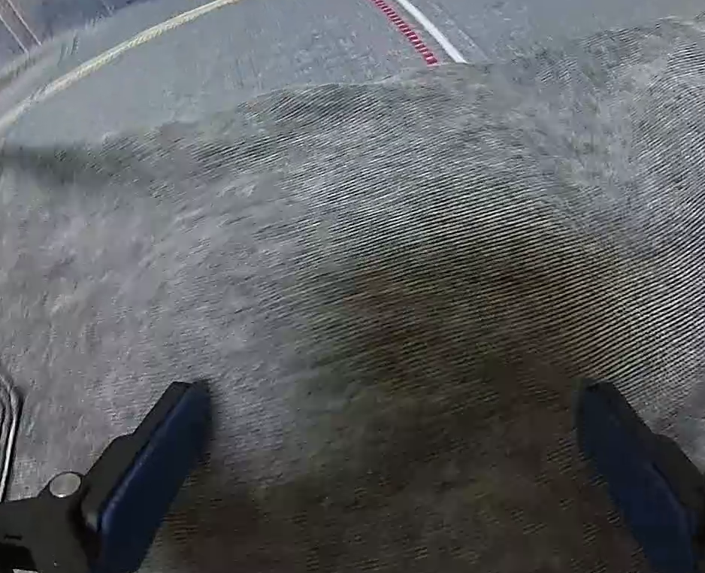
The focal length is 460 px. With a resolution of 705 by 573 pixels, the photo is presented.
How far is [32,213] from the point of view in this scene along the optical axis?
0.15m

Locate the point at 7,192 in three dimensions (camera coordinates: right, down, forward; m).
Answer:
(-0.157, -0.038, 0.163)

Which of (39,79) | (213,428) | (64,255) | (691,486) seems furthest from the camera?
(39,79)

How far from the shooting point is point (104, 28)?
29.6cm

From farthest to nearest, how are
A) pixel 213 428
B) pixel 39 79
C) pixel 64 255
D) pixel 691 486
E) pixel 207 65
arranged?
pixel 39 79 → pixel 207 65 → pixel 64 255 → pixel 213 428 → pixel 691 486

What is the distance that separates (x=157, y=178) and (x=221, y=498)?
4.38 inches

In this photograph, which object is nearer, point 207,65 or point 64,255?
point 64,255

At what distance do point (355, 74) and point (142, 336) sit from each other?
5.34 inches

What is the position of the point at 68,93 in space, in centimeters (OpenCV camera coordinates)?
(-19.1, -12.2, 24.5)

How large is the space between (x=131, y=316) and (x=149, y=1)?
32.7cm

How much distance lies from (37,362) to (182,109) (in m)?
0.13

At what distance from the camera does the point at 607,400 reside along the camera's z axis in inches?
3.87

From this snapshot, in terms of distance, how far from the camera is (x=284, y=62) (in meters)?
0.20

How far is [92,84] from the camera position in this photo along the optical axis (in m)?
0.24

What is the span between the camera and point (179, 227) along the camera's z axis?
0.14m

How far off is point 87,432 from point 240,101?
147 millimetres

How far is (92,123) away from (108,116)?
0.01 m

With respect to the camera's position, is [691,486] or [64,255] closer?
[691,486]

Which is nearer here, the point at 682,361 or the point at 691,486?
the point at 691,486

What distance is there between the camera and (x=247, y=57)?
0.691ft

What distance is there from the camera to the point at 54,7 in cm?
28.3

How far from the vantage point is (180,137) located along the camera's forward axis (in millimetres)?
164

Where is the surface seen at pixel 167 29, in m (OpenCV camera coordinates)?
(-0.129, -0.170, 0.260)
